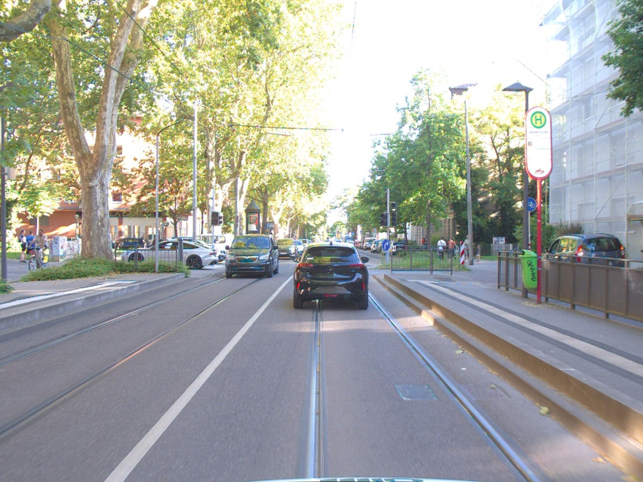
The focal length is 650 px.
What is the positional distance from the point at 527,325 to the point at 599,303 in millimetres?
2599

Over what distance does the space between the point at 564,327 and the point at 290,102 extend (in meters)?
43.7

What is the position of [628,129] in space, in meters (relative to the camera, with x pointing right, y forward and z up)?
(12.89, 26.89, 4.44)

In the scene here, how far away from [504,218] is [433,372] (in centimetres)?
5445

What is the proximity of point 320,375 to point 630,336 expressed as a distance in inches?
158

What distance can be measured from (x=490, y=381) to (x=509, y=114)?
57.7 metres

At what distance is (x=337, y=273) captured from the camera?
45.7 feet

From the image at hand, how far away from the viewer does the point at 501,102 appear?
186 feet

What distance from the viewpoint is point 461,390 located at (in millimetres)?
6764

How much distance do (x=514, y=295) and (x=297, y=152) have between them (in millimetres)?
31725

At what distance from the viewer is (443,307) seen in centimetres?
1209

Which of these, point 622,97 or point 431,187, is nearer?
point 622,97

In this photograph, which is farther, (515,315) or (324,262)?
(324,262)

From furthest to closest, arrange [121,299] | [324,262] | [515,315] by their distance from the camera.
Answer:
[121,299], [324,262], [515,315]

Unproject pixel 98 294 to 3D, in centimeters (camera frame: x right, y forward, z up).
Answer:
(-482, 1419, -111)

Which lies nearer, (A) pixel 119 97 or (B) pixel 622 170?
(A) pixel 119 97

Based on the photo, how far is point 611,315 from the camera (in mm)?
10533

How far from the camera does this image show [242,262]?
1032 inches

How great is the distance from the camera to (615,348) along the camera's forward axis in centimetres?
724

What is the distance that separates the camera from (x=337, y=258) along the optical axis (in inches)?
553

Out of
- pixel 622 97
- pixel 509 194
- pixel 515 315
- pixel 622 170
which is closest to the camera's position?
pixel 515 315

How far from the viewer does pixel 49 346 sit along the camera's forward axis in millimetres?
9597

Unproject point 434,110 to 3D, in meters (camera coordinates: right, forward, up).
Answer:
(8.82, 50.24, 9.66)
